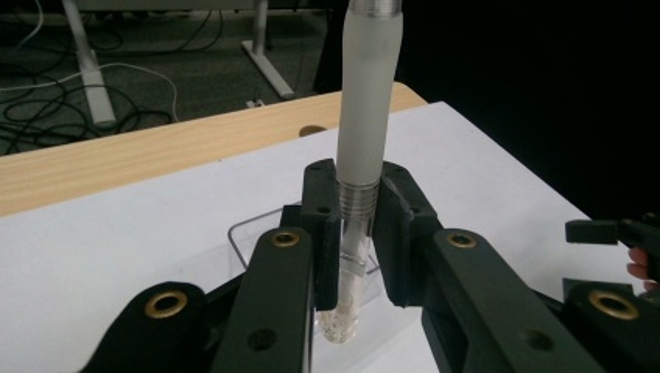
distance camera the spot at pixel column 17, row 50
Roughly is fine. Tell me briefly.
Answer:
The depth is 1332 mm.
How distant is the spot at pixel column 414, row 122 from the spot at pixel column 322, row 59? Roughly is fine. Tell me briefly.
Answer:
Looks like 990 mm.
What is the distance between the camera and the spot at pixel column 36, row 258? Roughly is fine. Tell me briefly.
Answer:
260 mm.
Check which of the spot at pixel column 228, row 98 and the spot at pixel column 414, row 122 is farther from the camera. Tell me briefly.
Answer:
That's the spot at pixel column 228, row 98.
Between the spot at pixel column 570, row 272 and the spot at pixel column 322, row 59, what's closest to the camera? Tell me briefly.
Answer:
Looks like the spot at pixel column 570, row 272.
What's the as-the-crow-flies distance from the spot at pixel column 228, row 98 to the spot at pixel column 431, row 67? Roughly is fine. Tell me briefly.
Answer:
Around 882 mm, point to point.
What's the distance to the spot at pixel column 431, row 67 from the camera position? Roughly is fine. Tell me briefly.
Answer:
I'd say 923 mm.
